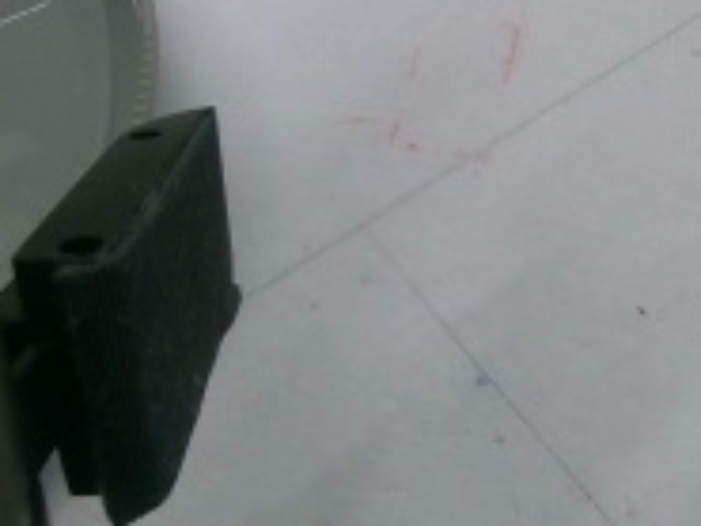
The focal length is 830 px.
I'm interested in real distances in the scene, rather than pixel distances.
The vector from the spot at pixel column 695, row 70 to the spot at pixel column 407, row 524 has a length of 0.127 meters.
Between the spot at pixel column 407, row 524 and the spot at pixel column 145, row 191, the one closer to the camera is the spot at pixel column 145, row 191.
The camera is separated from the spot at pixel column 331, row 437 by 0.155 meters.
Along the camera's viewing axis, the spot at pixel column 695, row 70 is 0.191 meters out.
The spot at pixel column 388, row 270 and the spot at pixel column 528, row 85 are 0.060 meters apart.
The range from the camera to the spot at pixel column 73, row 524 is 0.152 meters.
